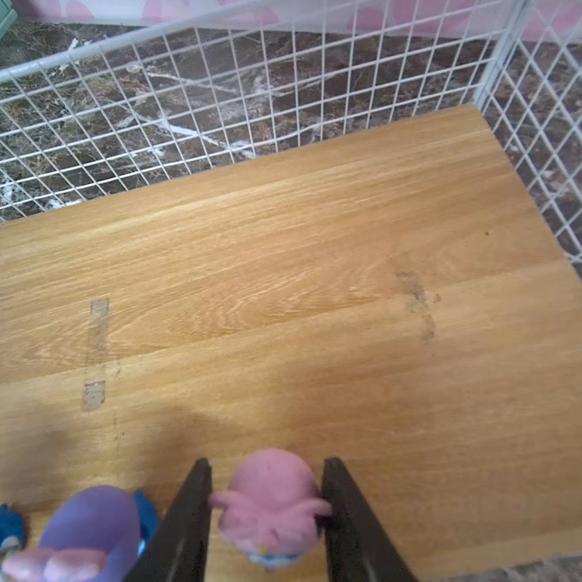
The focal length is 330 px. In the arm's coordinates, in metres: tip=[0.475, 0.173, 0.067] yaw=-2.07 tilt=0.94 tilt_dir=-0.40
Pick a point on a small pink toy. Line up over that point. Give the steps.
Small pink toy: at (272, 504)
Going straight down, the gripper lands at: (267, 477)
Offset right in the picture ~ 0.002 m
Offset up in the picture ~ -0.006 m
Picture right, in the arm's axes = (cos(yaw), sin(yaw)) = (cos(-2.07), sin(-2.07)) = (-0.479, -0.878)
Picture up, in the arm's axes = (-sin(yaw), cos(yaw)) = (0.878, -0.479)
Move = offset right * picture right + offset up * picture up = 0.002 * (-0.479, -0.878) + (-0.006) * (0.878, -0.479) = (-0.006, 0.001) m
Target = tip + move = (0.475, 0.173) + (-0.006, 0.001) = (0.469, 0.174) m
Length of the move = sqrt((-0.006)**2 + 0.001**2) = 0.006 m
Lined up already (within 0.02 m)? 0.006 < 0.02, so yes
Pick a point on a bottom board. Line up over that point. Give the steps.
Bottom board: at (257, 278)
Going straight down, the gripper lands at: (267, 477)
Offset right in the picture ~ -0.010 m
Offset up in the picture ~ 0.080 m
Picture right, in the arm's axes = (cos(yaw), sin(yaw)) = (cos(-2.07), sin(-2.07)) = (-0.479, -0.878)
Picture up, in the arm's axes = (-sin(yaw), cos(yaw)) = (0.878, -0.479)
Move = offset right * picture right + offset up * picture up = -0.010 * (-0.479, -0.878) + 0.080 * (0.878, -0.479) = (0.075, -0.030) m
Target = tip + move = (0.475, 0.173) + (0.075, -0.030) = (0.550, 0.143) m
Length of the move = sqrt(0.075**2 + (-0.030)**2) = 0.081 m
Lined up already (within 0.02 m)? 0.081 >= 0.02, so no
